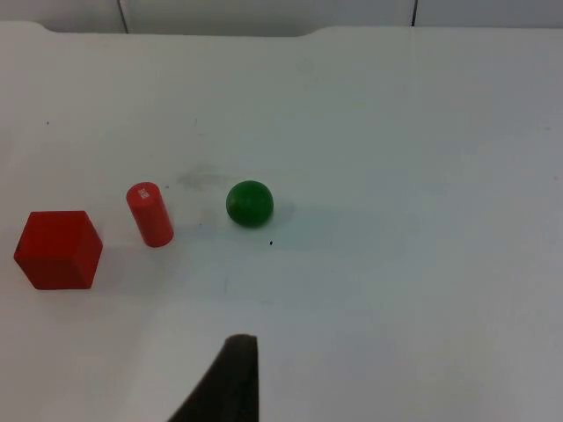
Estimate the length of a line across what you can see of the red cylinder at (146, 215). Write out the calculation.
Physical span ~ 2.7 cm
Endpoints: (136, 220), (165, 208)
Span in the image = sqrt((165 - 136)**2 + (220 - 208)**2) = 31 px
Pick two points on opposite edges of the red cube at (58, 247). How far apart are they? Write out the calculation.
Physical span ~ 6.7 cm
Endpoints: (58, 211), (58, 288)
Span in the image = 288 - 211 = 77 px
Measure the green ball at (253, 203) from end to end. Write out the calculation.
Physical span ~ 4.3 cm
Endpoints: (226, 203), (273, 203)
Span in the image = 273 - 226 = 47 px
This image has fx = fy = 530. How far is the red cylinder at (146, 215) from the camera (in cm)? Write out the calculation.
Depth = focal length * physical span / span in the image = 530 * 2.7 / 31 = 46.2 cm
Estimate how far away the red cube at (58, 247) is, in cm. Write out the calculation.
Depth = focal length * physical span / span in the image = 530 * 6.7 / 77 = 46.1 cm
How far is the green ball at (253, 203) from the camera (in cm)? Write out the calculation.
Depth = focal length * physical span / span in the image = 530 * 4.3 / 47 = 48.5 cm
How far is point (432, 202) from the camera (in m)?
0.526
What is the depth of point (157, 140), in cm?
60.3
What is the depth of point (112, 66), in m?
0.700
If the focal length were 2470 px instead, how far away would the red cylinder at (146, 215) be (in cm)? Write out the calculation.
Depth = focal length * physical span / span in the image = 2470 * 2.7 / 31 = 215.1 cm
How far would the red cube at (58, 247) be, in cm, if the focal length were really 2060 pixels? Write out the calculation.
Depth = focal length * physical span / span in the image = 2060 * 6.7 / 77 = 179.2 cm
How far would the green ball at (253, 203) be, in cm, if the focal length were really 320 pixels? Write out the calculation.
Depth = focal length * physical span / span in the image = 320 * 4.3 / 47 = 29.3 cm
